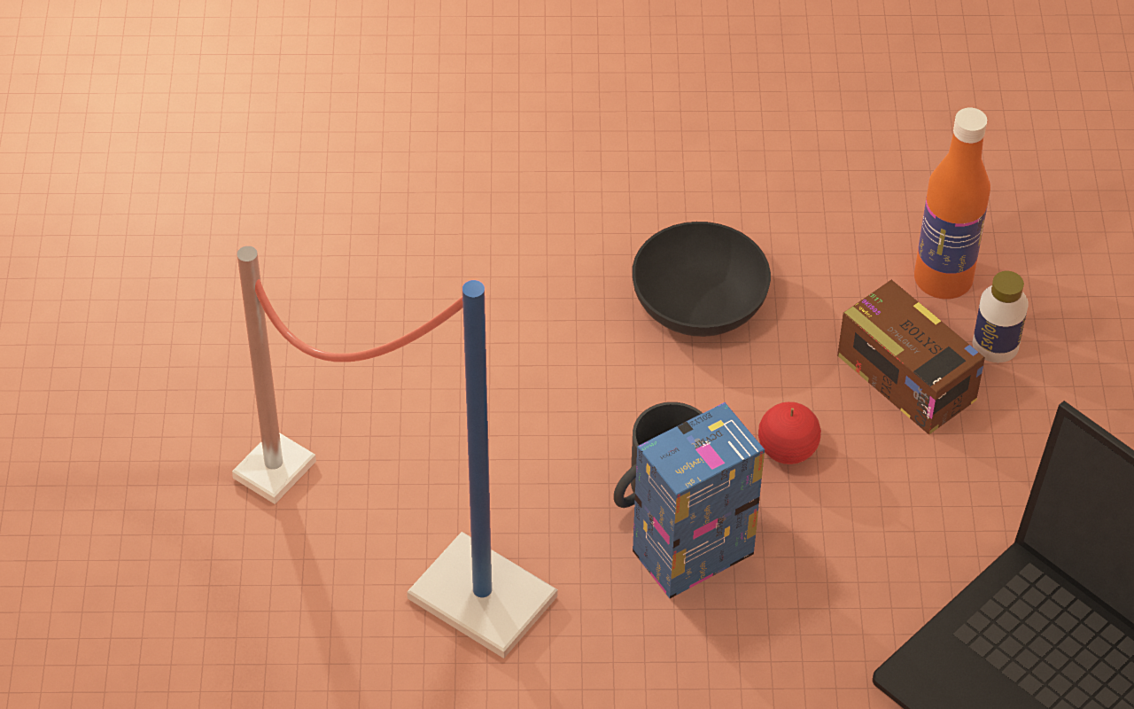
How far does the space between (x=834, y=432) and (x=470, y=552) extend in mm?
381

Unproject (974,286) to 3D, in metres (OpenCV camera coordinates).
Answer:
(0.412, -0.068, 2.808)

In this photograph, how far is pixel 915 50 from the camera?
3.015 m

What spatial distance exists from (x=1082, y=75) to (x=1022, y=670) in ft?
2.537

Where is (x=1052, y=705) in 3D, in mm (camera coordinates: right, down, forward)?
(434, 314, 2488)

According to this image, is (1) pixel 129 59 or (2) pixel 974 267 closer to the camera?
(2) pixel 974 267

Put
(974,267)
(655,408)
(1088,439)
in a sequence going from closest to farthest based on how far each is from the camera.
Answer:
1. (1088,439)
2. (655,408)
3. (974,267)

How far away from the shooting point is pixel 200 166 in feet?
9.523

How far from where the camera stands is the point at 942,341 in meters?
2.675

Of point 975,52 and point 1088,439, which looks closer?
point 1088,439

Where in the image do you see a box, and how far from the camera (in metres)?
(910, 356), 2.663 metres

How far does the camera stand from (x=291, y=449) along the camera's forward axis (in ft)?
8.712

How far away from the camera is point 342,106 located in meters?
2.957

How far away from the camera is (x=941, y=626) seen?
254.0 centimetres

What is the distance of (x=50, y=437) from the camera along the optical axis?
268.1cm

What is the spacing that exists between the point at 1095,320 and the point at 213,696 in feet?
3.135

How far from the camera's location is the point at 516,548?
8.545ft

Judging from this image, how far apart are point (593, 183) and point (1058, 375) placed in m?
0.521
